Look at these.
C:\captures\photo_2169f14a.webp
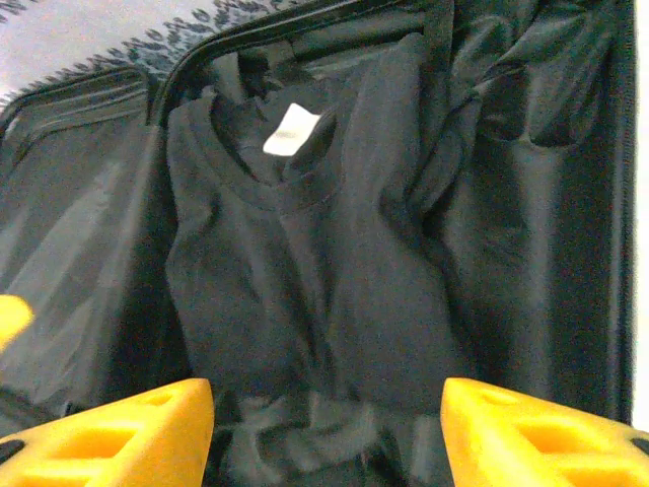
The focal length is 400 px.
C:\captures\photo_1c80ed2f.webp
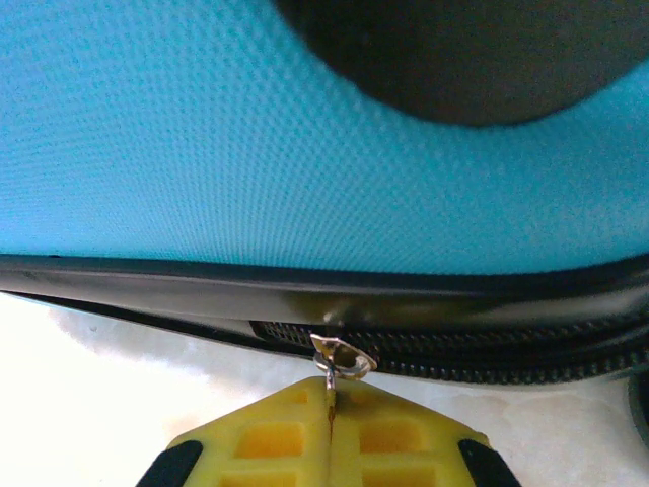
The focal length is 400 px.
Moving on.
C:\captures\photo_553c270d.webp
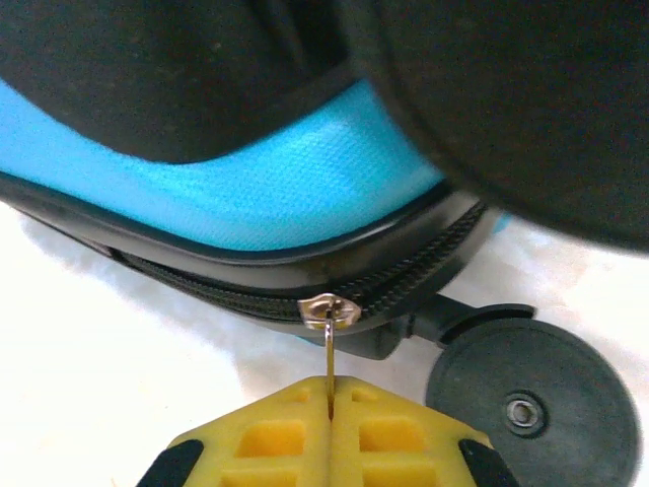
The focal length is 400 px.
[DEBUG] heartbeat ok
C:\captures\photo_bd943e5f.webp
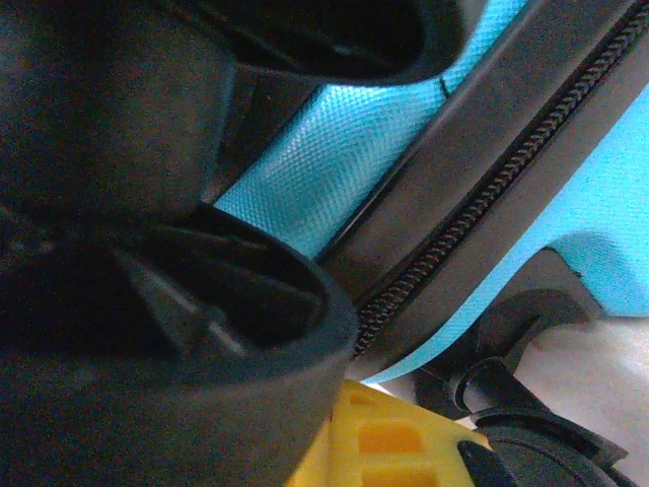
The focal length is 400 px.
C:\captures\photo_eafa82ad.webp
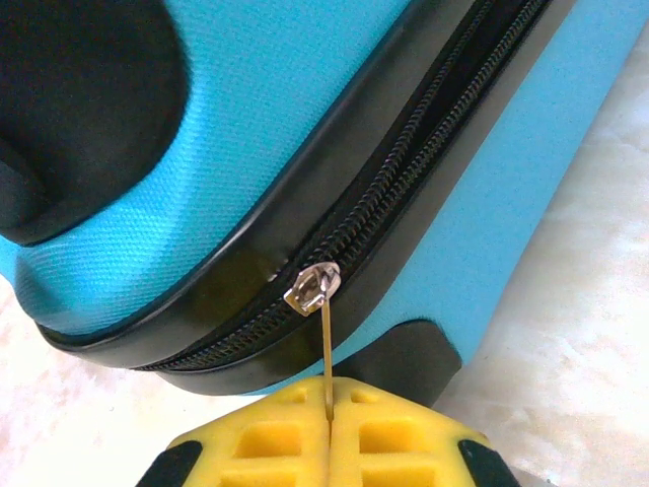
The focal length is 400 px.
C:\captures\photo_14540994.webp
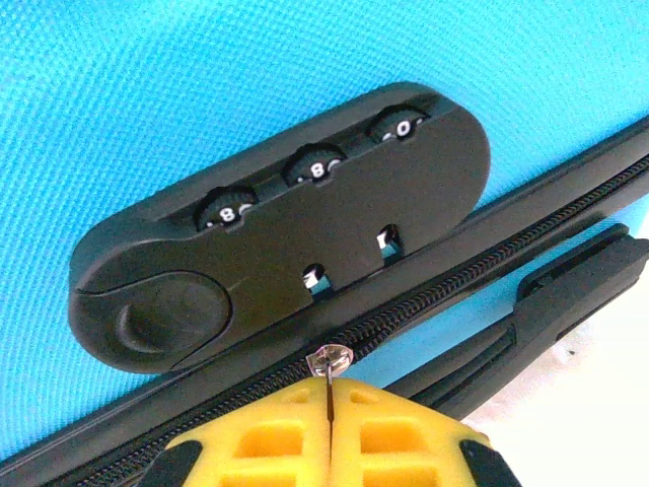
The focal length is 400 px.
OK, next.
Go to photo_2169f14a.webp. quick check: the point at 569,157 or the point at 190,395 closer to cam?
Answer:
The point at 190,395.
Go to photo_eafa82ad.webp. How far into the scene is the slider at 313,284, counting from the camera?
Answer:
8.1 cm.
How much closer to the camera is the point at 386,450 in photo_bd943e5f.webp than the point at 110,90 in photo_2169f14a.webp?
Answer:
33.0 cm.
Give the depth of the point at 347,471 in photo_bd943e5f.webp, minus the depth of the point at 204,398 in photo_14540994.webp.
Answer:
-3.3 cm.
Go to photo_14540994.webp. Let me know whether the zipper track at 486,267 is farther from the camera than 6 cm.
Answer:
Yes.
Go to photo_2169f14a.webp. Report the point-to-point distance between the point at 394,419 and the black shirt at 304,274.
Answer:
11.4 cm.
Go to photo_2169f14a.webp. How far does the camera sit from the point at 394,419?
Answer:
26.1 cm.
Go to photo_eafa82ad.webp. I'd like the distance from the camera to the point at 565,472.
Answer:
13.9 cm.
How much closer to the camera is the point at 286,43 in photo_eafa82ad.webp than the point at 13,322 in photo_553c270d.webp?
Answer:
18.8 cm.
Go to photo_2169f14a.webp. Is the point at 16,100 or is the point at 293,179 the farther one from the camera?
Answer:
The point at 16,100.
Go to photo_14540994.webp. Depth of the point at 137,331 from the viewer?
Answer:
6.9 cm.
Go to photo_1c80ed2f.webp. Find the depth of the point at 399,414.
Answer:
7.3 cm.
